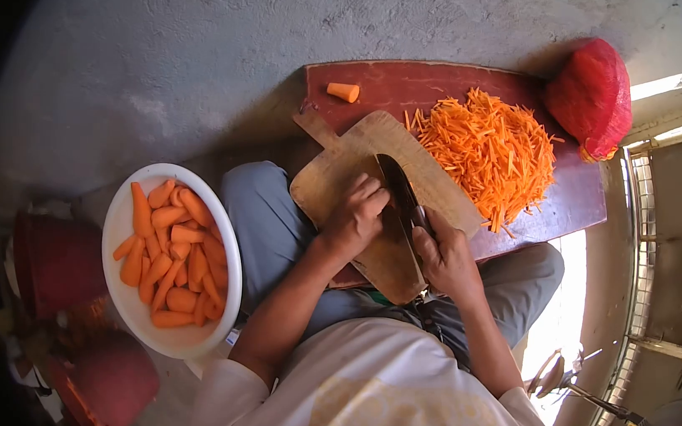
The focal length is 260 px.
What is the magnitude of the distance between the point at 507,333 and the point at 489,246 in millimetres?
185

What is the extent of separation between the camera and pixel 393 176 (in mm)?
429

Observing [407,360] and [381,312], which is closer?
[407,360]

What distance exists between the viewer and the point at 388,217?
0.433 metres

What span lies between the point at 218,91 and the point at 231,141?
320 mm

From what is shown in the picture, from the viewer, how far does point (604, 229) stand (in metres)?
0.936

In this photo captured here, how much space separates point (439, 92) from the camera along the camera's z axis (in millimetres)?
472

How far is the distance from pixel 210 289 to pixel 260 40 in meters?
0.461

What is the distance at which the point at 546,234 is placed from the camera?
0.465 metres

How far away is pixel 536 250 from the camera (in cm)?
41.9

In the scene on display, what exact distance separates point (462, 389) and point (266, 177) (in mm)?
418

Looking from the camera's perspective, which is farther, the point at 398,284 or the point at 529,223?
the point at 529,223

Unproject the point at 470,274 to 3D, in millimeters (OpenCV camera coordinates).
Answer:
(171, 83, 303)

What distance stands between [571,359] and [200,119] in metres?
2.024

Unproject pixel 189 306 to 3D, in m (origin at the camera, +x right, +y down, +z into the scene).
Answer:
(-0.336, 0.199, 0.460)

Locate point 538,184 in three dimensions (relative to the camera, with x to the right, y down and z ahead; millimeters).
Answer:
(433, -64, 440)

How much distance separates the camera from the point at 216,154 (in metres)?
0.889

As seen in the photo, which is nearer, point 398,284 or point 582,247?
point 398,284

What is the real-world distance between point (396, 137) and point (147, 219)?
0.527 metres

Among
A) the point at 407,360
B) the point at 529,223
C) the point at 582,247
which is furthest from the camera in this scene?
the point at 582,247

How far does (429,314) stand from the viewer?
0.475m

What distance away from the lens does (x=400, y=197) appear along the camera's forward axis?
0.429m

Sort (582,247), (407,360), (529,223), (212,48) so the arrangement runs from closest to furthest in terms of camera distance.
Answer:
(407,360) → (212,48) → (529,223) → (582,247)
